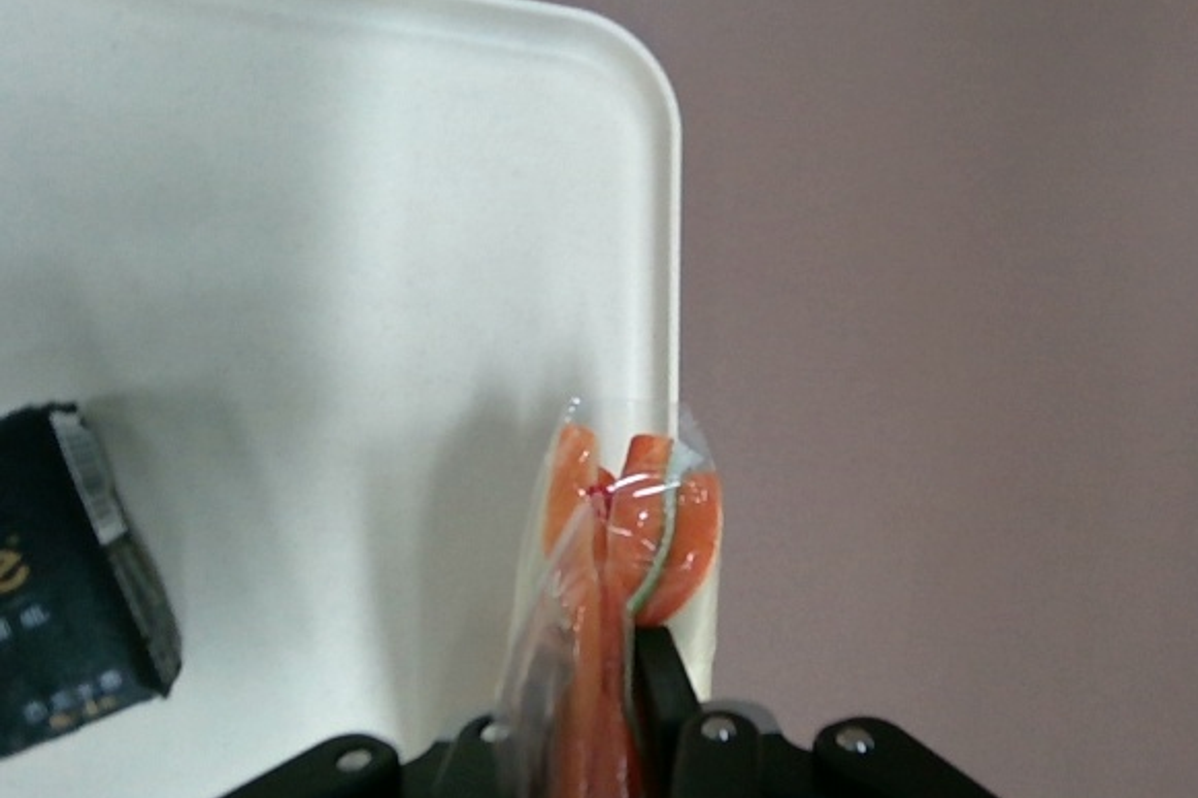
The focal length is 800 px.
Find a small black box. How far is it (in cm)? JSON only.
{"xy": [77, 582], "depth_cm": 17.5}
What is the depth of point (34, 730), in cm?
17.3
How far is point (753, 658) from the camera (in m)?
0.273
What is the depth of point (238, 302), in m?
0.212
